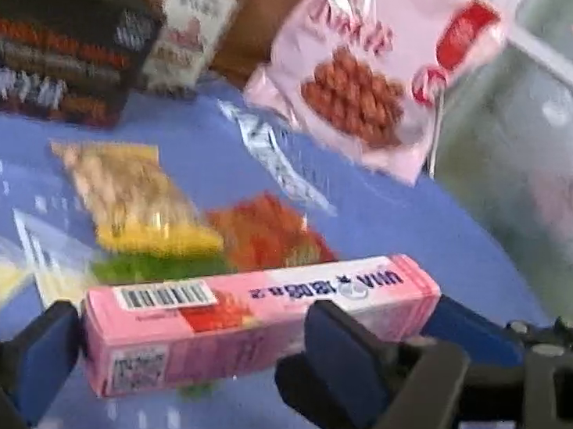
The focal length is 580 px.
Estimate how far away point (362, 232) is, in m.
0.440
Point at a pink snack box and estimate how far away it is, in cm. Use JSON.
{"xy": [259, 317], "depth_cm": 15.2}
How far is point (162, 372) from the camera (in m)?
0.143
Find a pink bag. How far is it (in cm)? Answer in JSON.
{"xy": [377, 63], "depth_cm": 57.7}
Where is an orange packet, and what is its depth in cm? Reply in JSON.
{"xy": [267, 235], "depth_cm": 34.5}
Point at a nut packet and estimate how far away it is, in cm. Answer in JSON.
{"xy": [134, 196], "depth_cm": 28.2}
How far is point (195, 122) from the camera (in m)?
0.483
